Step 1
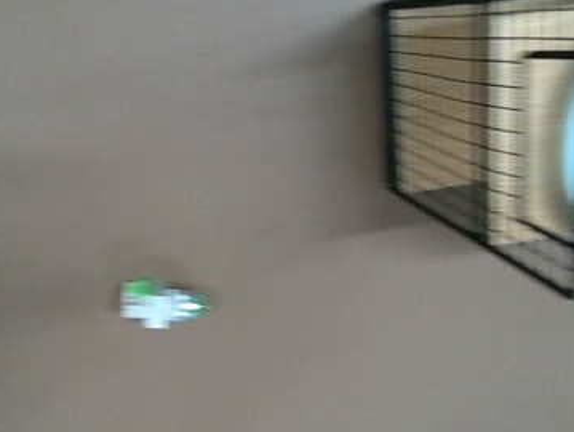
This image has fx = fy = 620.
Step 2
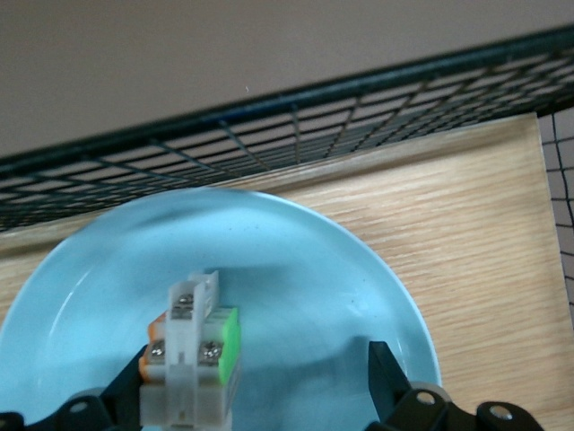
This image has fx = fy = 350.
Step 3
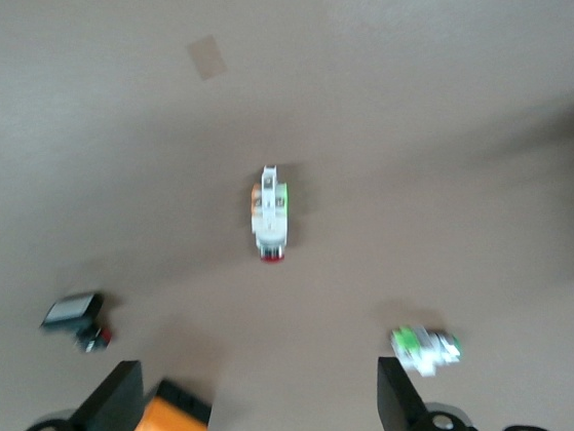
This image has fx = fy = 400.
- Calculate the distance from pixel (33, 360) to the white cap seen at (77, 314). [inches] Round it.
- approximately 5 in
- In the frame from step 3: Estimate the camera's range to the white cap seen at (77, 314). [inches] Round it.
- approximately 15 in
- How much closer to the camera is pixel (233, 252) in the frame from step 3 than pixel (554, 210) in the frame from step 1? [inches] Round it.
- 2 in
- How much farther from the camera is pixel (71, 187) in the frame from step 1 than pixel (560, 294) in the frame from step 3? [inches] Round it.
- 4 in
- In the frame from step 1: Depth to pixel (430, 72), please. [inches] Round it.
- approximately 20 in
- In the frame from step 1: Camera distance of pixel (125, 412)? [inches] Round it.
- approximately 22 in
